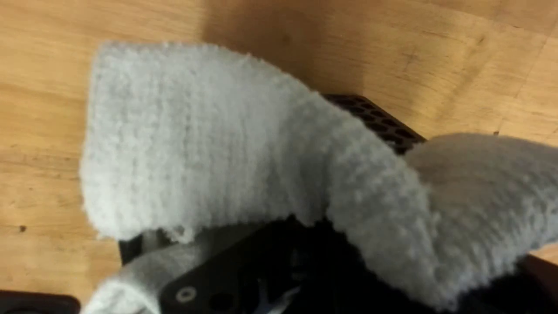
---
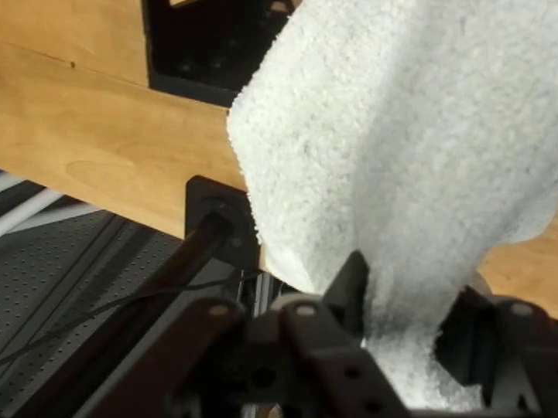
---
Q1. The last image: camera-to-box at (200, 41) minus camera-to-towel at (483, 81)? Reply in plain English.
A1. Roughly 7.9 inches farther from the camera.

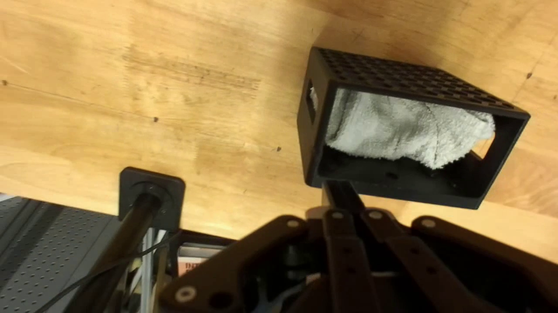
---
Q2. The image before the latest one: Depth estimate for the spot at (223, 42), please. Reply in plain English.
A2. Close to 13.8 inches.

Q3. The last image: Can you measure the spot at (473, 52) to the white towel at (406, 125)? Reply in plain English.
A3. The distance is about 5.1 inches.

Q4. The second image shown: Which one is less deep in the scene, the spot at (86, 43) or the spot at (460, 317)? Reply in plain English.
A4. The spot at (460, 317) is closest.

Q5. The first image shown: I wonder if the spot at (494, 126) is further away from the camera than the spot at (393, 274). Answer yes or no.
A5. yes

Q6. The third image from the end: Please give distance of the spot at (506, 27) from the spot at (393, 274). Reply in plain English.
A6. My estimate is 9.1 inches.

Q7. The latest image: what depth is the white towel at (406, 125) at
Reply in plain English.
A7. It's about 10.2 inches away.

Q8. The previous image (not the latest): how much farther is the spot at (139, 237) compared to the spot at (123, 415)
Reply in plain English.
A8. The spot at (139, 237) is 49.4 inches farther back.

